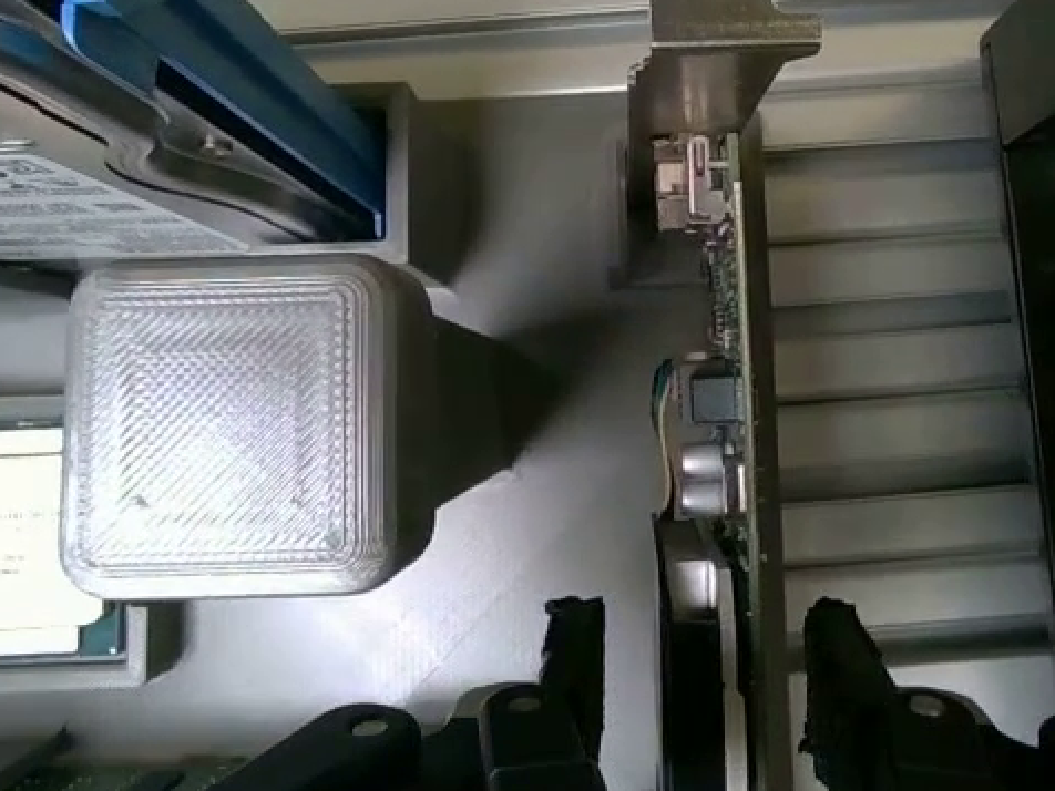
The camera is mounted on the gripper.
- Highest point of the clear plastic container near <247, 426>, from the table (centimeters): 14
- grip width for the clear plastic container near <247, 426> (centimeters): 3
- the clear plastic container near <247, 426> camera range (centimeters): 7
